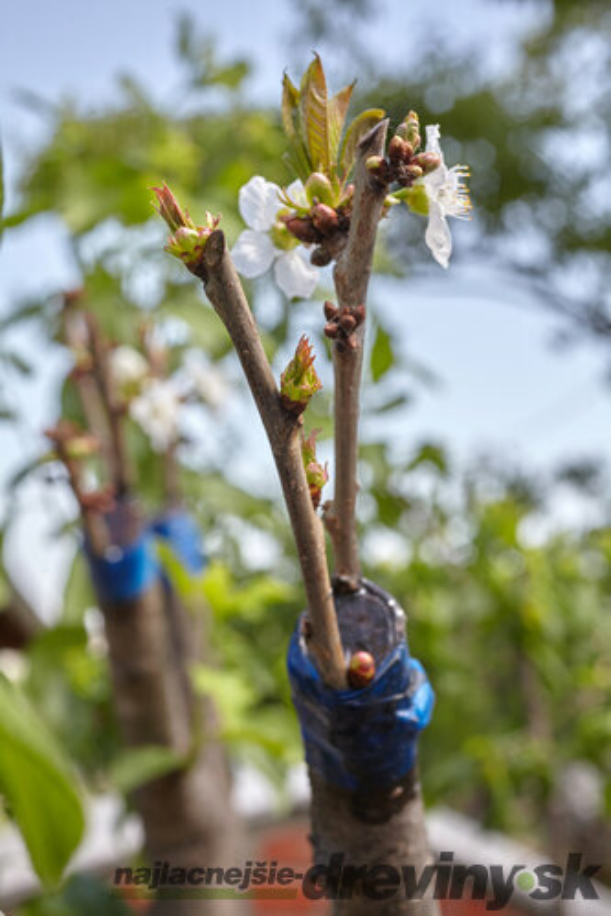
Depth of the blue plastic wrap located at [362, 716] from the viewer? 0.354 metres
What's the range from the camera to the twig located at [355, 355]? 0.334 metres
Estimate depth: the spot at [303, 516]. 0.325 metres
In this image, is the spot at [391, 722] over 0.15 metres away from the camera? Yes
How far away does the spot at [320, 687] sit from the point where this was shot? 0.356 metres
How far does the spot at [254, 362] lie from the point of view of this shot? 0.316 metres
Can you measure the twig located at [355, 355] to the blue plastic wrap located at [362, 716]? 0.102 metres
